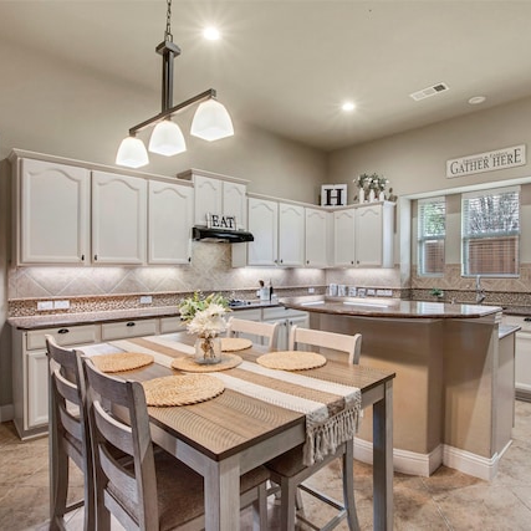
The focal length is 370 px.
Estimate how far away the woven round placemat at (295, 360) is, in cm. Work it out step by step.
Edges: (256, 361), (326, 361)
True span ≈ 36.4 cm
Span in the image = 326 - 256 = 70 px
Depth = focal length * true span / span in the image = 370 * 36.4 / 70 = 192.4 cm
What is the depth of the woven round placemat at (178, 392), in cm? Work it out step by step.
Edges: (144, 394), (224, 384)
True span ≈ 31.8 cm
Span in the image = sqrt((224 - 144)^2 + (394 - 384)^2) = 81 px
Depth = focal length * true span / span in the image = 370 * 31.8 / 81 = 145.3 cm
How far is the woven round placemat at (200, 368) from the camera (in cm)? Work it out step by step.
Edges: (170, 366), (242, 361)
True span ≈ 35.9 cm
Span in the image = sqrt((242 - 170)^2 + (366 - 361)^2) = 72 px
Depth = focal length * true span / span in the image = 370 * 35.9 / 72 = 184.5 cm
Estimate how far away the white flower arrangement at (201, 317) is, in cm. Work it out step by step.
Edges: (178, 309), (230, 310)
True span ≈ 25.3 cm
Span in the image = sqrt((230 - 178)^2 + (310 - 309)^2) = 52 px
Depth = focal length * true span / span in the image = 370 * 25.3 / 52 = 180.0 cm
